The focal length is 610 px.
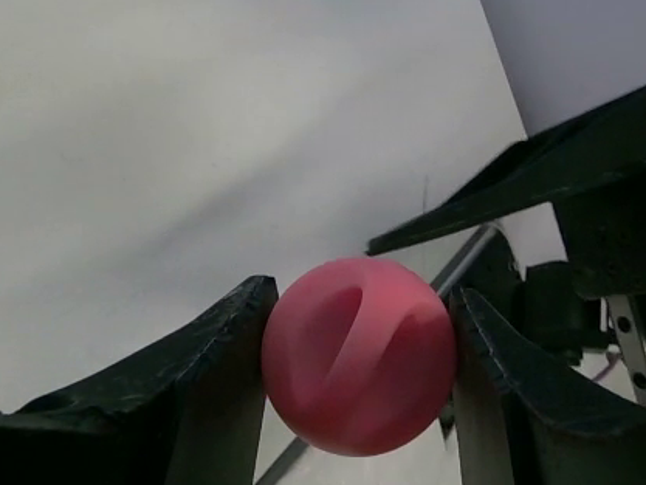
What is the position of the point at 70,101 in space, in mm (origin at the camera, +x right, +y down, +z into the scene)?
(-140, -79, 353)

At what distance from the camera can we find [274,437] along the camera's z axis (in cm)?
43.3

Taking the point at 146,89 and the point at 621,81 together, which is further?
the point at 621,81

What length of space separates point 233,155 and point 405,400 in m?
0.329

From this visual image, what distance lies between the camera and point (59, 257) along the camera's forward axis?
34.4cm

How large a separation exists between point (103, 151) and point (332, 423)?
29.1 cm

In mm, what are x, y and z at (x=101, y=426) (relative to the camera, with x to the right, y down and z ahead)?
(-22, 19, 64)

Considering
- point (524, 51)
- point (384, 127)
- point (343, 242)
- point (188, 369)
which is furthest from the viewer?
point (524, 51)

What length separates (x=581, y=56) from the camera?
0.676m

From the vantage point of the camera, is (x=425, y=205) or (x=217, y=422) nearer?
(x=217, y=422)

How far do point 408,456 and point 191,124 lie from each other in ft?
1.070

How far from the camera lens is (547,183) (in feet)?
0.510

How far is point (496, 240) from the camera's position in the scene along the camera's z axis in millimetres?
628

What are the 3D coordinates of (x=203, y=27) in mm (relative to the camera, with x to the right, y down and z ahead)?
(-80, -145, 416)

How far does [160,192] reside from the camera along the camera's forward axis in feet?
1.267

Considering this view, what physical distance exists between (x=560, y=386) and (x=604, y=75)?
0.692m

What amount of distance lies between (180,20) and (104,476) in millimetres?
385

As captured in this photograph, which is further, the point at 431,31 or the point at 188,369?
the point at 431,31

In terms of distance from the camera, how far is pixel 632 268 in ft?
0.610

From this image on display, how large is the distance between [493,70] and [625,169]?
57.3cm

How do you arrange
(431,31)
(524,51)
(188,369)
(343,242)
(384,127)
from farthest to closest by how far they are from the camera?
(524,51) → (431,31) → (384,127) → (343,242) → (188,369)

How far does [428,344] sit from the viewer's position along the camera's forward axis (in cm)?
11.8

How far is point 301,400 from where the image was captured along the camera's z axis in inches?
4.70
